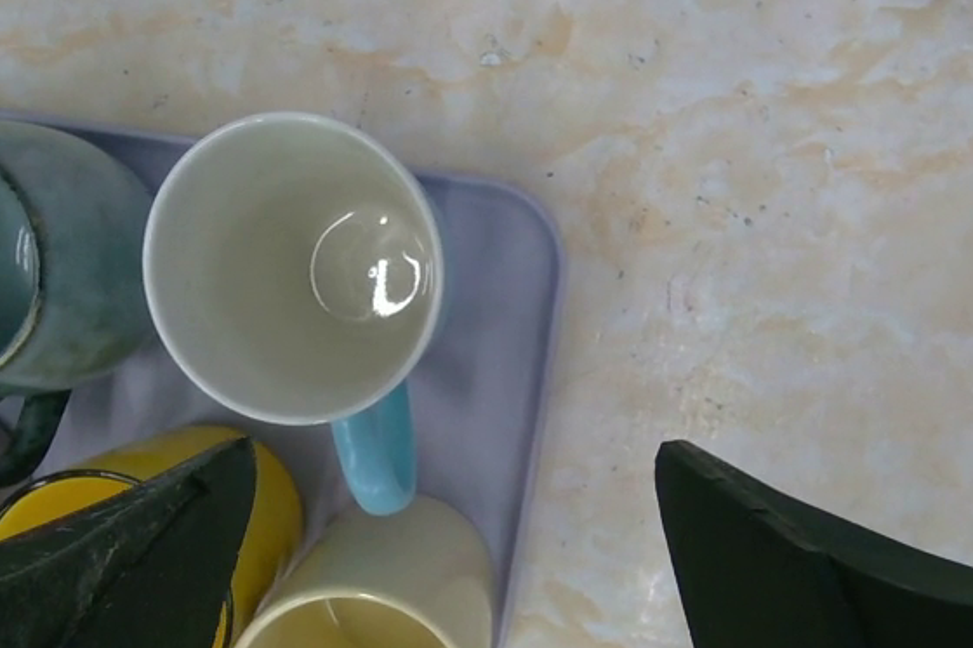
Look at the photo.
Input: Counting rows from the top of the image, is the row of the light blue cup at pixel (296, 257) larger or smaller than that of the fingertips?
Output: smaller
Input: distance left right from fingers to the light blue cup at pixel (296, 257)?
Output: left by 2.5 in
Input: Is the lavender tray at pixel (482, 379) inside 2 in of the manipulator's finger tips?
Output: no
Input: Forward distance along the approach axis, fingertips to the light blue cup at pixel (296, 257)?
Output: 4.7 in
